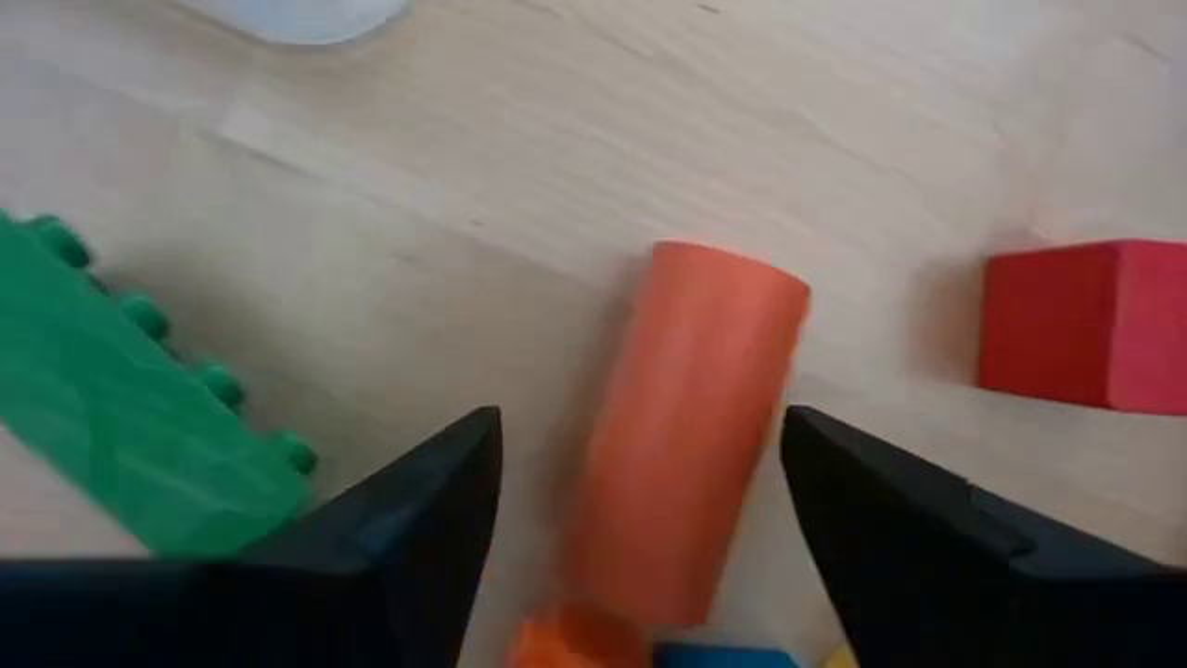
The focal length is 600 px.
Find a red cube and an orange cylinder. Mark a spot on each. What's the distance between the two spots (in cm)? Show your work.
Red cube: pixel (1089, 325), depth ≈ 10.5 cm
Orange cylinder: pixel (690, 436), depth ≈ 9.5 cm
Gap across the image ≈ 7.5 cm
Depth gap = 10.5 - 9.5 = 1.0 cm
Straight-line distance = √(gap across the image² + depth gap²) = √(7.5² + 1.0²) = 7.6 cm
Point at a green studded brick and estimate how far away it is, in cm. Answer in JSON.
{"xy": [128, 401], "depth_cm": 8.6}
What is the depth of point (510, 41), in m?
0.117
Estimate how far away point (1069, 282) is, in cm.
10.9
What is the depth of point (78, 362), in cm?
8.4
